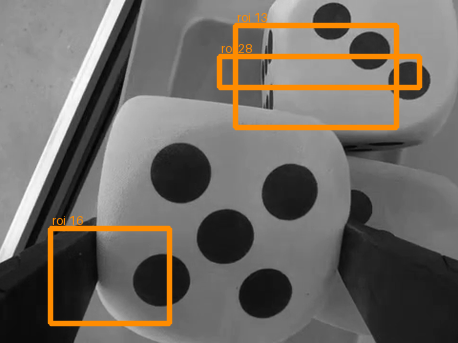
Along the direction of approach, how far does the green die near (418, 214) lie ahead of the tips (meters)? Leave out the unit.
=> 0.012
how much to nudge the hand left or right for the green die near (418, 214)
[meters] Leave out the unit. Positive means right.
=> 0.079
